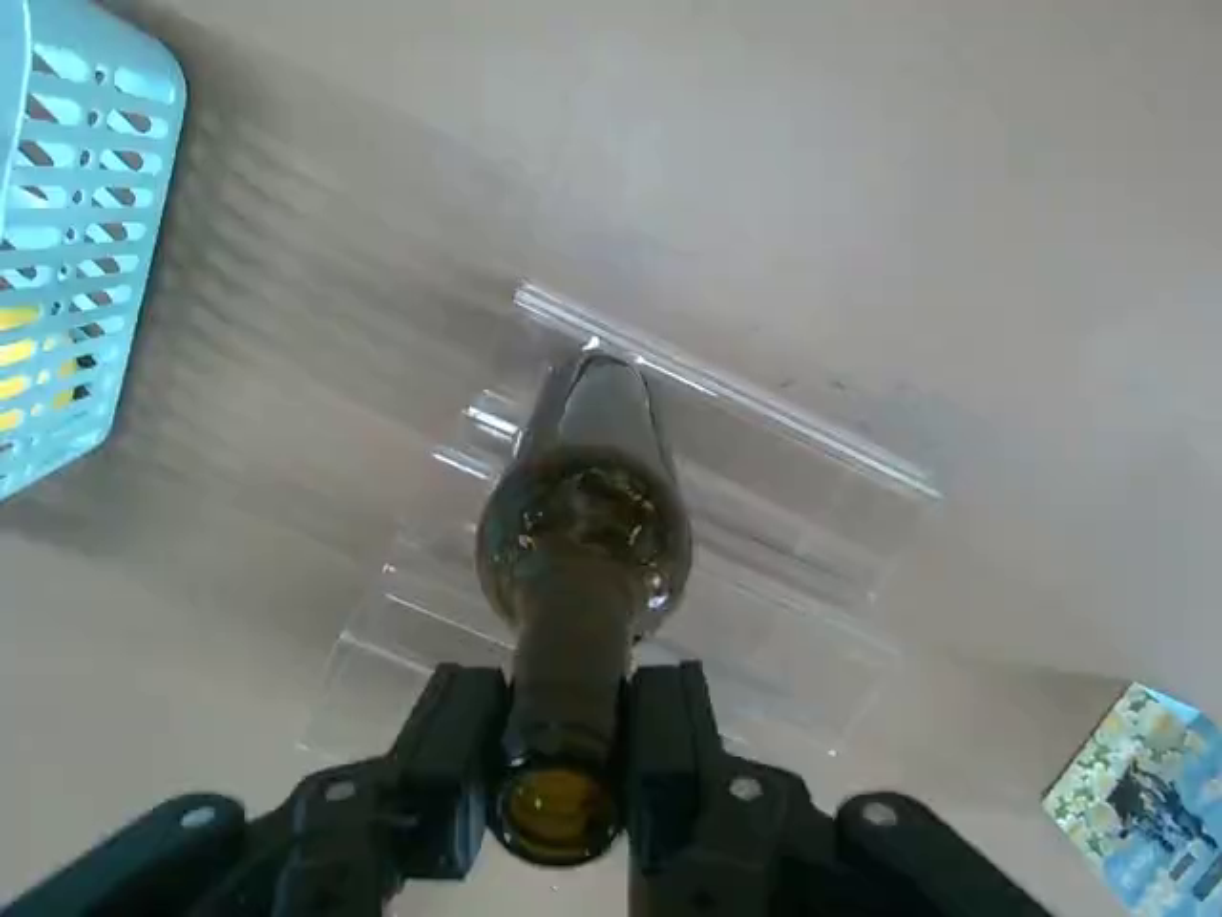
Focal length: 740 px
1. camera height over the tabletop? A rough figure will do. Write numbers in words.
Forty-six centimetres
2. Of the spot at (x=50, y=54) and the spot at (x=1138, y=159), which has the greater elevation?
The spot at (x=50, y=54)
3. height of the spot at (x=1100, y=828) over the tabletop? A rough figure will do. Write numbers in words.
Five centimetres
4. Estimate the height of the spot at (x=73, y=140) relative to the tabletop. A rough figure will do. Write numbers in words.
Ten centimetres
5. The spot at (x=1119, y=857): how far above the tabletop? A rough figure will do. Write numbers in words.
Seven centimetres
